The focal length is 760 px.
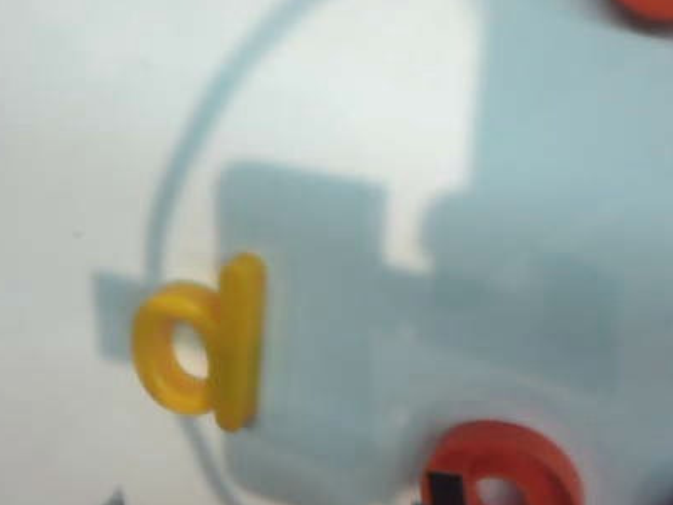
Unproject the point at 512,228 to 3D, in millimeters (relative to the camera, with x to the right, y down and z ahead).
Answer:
(24, -3, 106)

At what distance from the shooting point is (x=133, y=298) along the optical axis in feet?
0.455

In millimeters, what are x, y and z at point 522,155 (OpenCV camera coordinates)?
(25, -13, 102)

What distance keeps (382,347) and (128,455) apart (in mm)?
64

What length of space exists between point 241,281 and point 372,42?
4.4 centimetres

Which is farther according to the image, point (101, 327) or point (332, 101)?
point (101, 327)

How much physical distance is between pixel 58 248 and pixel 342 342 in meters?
0.057

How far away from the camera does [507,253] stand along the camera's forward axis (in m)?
0.108

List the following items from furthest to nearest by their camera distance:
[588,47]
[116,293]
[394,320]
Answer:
[116,293] > [394,320] > [588,47]

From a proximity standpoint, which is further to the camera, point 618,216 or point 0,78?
point 0,78

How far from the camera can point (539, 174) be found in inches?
4.01

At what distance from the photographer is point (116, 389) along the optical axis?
5.86 inches

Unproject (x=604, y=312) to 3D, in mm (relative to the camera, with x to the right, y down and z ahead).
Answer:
(37, 8, 105)

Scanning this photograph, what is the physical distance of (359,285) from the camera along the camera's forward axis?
0.391 ft

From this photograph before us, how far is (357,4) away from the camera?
0.103 m

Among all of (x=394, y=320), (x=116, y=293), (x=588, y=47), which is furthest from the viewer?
(x=116, y=293)

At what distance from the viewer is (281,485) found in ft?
0.462

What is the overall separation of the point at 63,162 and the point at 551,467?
94 millimetres

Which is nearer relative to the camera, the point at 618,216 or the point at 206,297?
the point at 618,216

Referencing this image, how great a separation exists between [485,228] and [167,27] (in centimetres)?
5.7

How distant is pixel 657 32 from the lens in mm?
90

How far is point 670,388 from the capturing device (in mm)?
106
